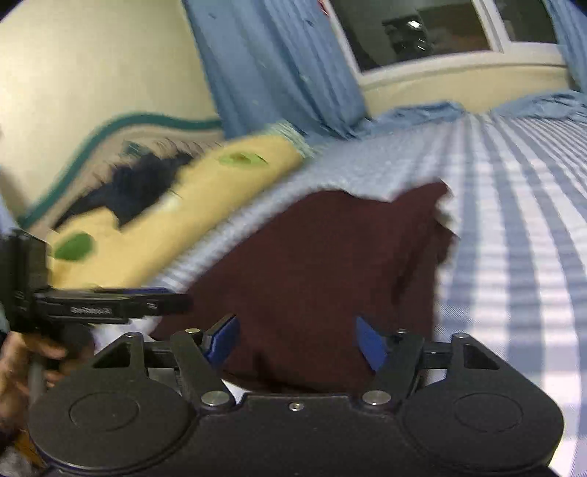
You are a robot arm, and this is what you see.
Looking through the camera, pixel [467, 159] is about 50.2 centimeters away.
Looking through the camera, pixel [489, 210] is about 30.4 centimeters away.
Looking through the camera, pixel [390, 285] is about 23.8 centimeters away.
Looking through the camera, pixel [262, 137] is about 95.2 centimeters away.
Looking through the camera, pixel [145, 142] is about 122.5 centimeters away.
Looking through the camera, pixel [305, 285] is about 27.2 centimeters away.
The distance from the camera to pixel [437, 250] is 27.2 centimeters.
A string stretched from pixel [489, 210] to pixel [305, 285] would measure 26.9 centimeters.
